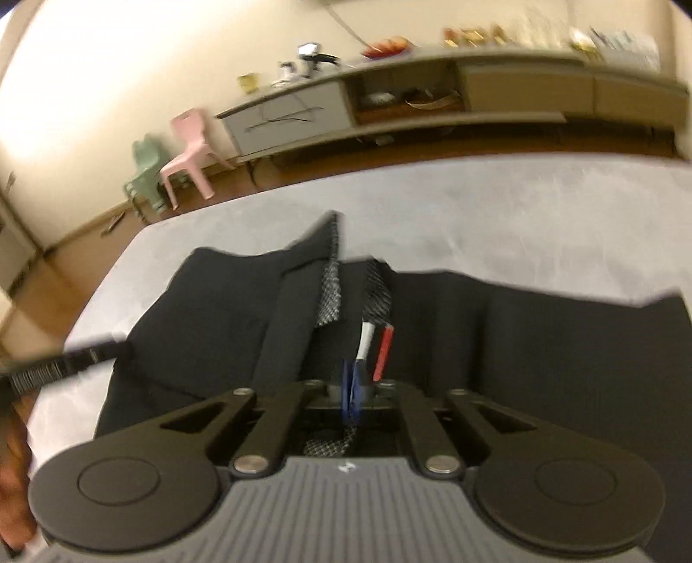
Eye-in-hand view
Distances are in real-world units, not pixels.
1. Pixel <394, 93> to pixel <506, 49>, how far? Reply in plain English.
Roughly 0.57 m.
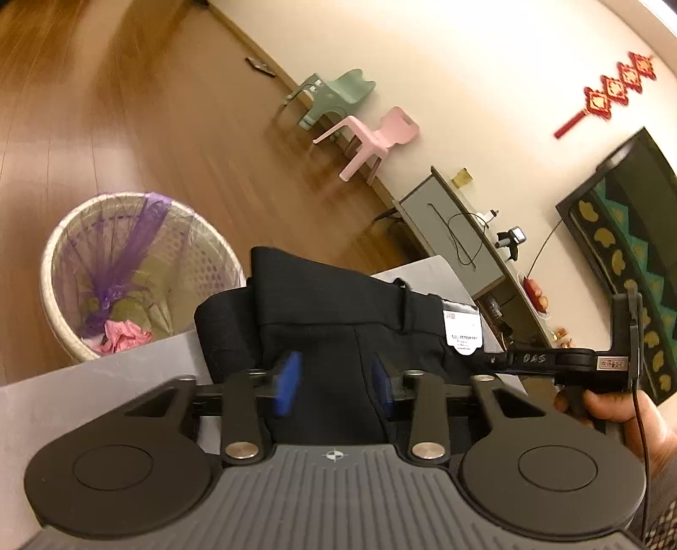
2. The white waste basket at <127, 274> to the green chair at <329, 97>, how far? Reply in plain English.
Roughly 1.87 m.
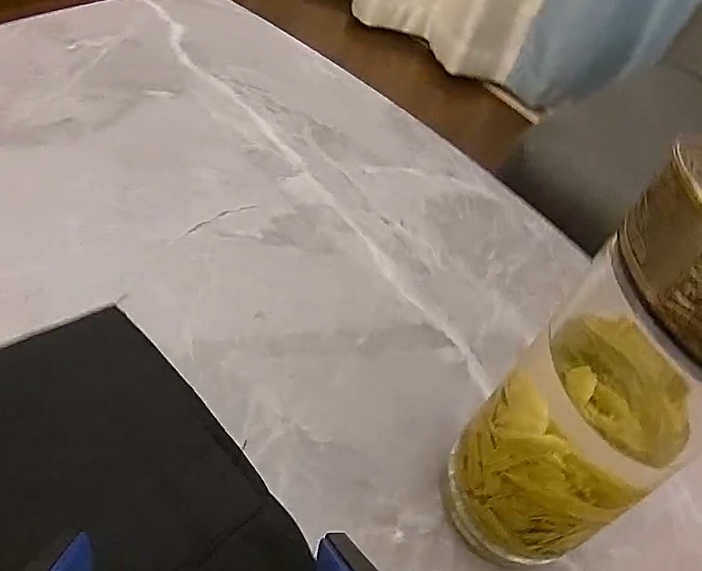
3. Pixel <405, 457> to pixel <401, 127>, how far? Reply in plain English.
Roughly 0.24 m.
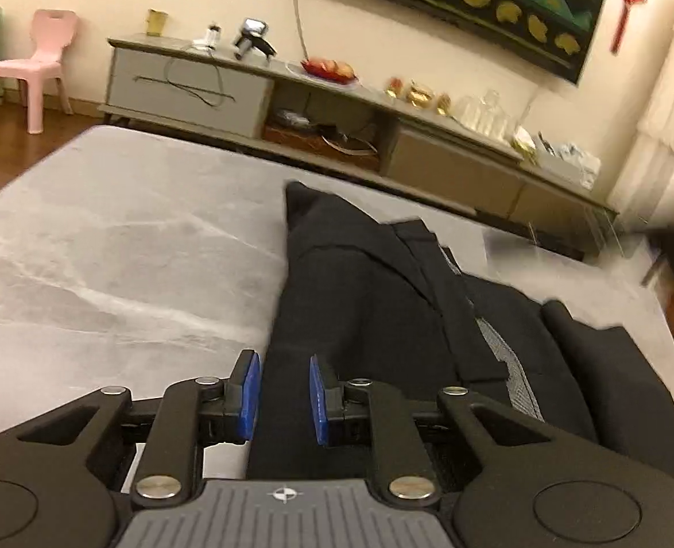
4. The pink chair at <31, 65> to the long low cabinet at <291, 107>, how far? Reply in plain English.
Roughly 1.16 m.
